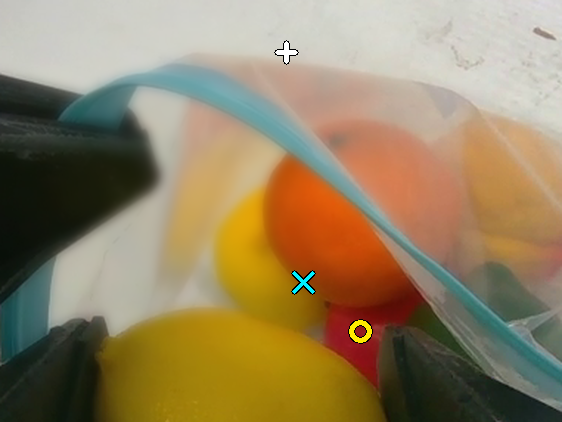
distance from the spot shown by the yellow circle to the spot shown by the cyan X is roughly 3 cm
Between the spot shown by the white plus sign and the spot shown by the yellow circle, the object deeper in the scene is the spot shown by the white plus sign.
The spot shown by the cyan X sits 25 cm from the camera.
